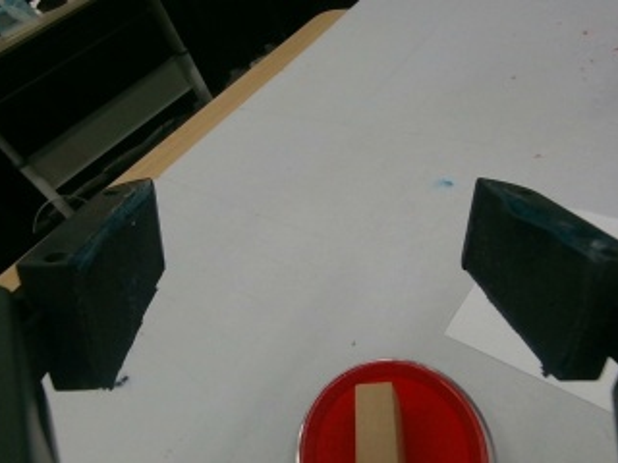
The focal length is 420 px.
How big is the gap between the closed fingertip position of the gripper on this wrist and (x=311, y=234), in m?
0.185

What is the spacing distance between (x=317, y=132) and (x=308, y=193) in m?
0.082

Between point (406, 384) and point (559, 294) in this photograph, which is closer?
point (559, 294)

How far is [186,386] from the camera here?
0.238 metres

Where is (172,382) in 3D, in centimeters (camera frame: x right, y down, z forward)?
(-8.0, 8.9, 24.2)

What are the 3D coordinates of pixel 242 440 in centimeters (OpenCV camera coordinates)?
(-3.3, 10.4, 20.6)

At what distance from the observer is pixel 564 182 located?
0.836ft

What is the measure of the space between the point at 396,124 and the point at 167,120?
1639mm

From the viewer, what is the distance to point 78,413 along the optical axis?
24.8 centimetres

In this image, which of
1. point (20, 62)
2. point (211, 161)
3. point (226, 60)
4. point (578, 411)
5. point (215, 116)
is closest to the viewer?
point (578, 411)

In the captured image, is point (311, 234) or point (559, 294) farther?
point (311, 234)

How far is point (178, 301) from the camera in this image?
28.8 cm

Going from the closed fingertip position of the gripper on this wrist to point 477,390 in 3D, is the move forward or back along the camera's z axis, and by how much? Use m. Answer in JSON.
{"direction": "forward", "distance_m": 0.082}

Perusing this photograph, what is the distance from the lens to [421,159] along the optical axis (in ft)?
1.015

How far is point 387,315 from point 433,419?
0.213ft

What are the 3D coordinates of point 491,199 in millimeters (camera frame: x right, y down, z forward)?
(42, -7, 97)

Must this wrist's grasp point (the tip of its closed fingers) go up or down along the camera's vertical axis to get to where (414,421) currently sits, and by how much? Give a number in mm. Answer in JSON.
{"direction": "down", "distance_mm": 84}

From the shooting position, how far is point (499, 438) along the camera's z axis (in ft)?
0.573

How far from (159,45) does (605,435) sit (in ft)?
6.130

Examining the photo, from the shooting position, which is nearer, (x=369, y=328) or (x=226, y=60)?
(x=369, y=328)

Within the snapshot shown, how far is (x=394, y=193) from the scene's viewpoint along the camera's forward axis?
293 millimetres

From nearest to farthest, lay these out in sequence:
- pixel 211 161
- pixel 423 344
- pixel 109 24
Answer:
pixel 423 344 < pixel 211 161 < pixel 109 24

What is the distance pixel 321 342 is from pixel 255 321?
47 millimetres

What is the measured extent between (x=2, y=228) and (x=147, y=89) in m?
0.765

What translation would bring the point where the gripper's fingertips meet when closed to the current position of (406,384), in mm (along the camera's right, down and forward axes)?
(43, 73, 81)

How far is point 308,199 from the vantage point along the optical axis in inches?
12.55

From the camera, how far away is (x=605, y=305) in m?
0.073
